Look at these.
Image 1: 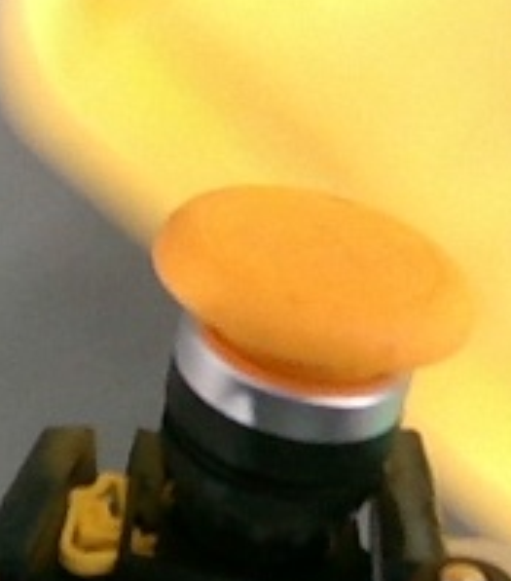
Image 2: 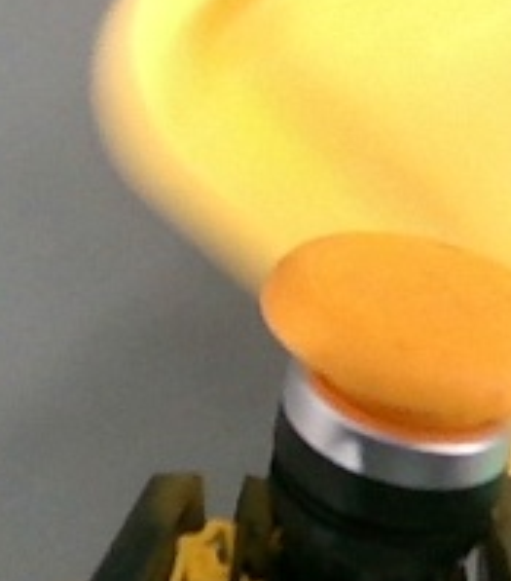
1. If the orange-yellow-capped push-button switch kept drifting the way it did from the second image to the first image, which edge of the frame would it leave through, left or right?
Left.
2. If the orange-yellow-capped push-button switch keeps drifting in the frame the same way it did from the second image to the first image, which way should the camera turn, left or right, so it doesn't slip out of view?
Left.
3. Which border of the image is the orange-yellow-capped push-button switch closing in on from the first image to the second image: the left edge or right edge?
Right edge.
